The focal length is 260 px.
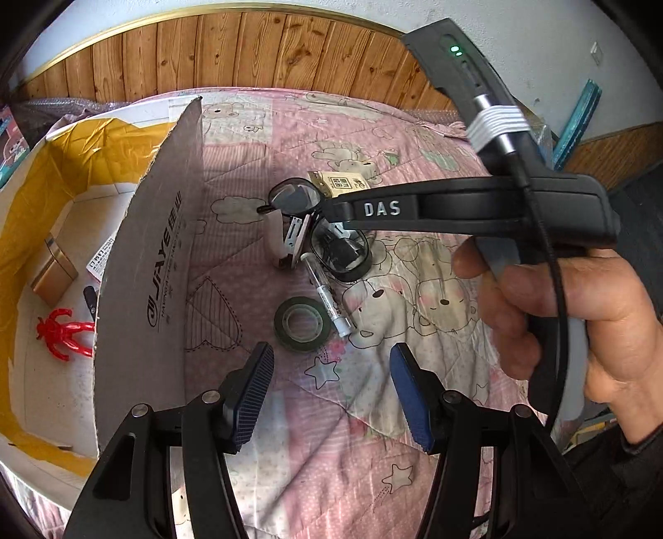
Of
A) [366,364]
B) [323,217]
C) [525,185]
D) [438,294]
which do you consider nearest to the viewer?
[525,185]

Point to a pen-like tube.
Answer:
(330, 301)

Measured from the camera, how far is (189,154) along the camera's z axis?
0.175 meters

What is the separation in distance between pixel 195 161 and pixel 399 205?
8.10 inches

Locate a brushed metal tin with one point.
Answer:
[54, 270]

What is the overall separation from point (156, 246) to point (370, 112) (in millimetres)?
575

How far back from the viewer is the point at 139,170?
0.707ft

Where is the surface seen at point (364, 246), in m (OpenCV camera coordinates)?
(0.033, -0.035, 0.258)

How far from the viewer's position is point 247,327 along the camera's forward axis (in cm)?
20.1

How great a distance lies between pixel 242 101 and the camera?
413 mm

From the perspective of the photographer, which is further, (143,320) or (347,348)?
(347,348)

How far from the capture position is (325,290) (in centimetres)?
21.9

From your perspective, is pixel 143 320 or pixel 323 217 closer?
pixel 143 320

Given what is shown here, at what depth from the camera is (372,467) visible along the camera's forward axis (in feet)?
0.533

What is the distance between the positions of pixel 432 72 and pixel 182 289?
0.722ft

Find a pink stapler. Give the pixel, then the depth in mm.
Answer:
(286, 241), 234 mm

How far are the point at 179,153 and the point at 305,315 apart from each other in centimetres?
16.8

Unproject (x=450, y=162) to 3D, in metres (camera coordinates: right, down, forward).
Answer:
(0.266, -0.264, 0.481)

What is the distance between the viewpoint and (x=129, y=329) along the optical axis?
86 millimetres

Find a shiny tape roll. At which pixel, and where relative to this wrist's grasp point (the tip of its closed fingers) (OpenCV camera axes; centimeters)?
[303,324], offset (-2.4, 0.1, 8.1)

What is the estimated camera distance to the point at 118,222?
21.2 centimetres
